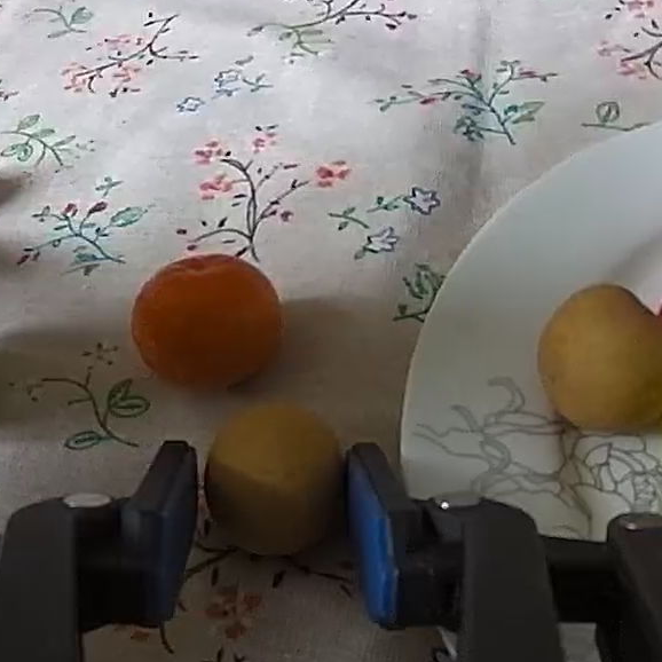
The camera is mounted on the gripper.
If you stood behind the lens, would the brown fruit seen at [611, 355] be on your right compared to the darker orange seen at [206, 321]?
yes
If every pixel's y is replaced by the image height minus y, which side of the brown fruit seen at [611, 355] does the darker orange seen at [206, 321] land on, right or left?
left
